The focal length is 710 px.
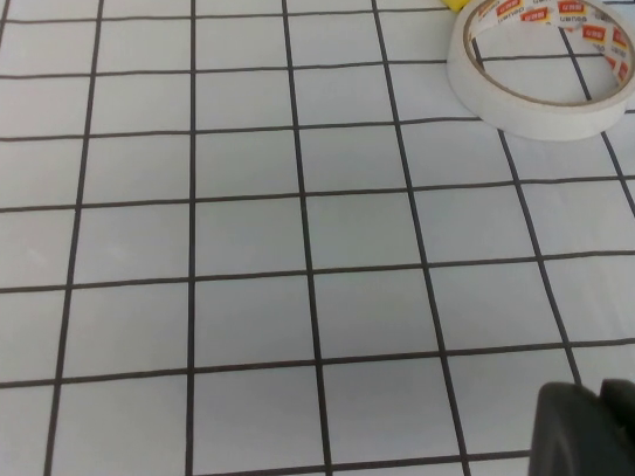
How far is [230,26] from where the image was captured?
1.276 ft

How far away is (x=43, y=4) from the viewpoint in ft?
1.296

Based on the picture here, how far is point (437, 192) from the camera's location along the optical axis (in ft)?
1.071

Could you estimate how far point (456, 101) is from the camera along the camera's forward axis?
14.14 inches

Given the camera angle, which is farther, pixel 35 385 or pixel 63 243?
pixel 63 243

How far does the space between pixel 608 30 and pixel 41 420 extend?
328 millimetres

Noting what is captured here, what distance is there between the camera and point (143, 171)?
1.081ft

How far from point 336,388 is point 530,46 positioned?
225 millimetres

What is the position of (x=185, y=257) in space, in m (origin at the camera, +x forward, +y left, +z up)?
(0.303, 0.056, -0.008)

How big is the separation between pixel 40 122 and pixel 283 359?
0.172 metres

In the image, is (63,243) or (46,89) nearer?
(63,243)

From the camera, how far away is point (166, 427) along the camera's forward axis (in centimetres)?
26.1

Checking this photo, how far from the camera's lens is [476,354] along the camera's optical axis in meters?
0.281

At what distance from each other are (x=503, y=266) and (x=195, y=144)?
153 millimetres

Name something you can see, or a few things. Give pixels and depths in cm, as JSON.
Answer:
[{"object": "tape roll", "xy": [546, 64], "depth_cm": 37.8}]

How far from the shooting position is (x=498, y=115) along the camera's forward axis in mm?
345

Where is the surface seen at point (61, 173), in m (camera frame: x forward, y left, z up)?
(0.327, 0.117, 0.029)
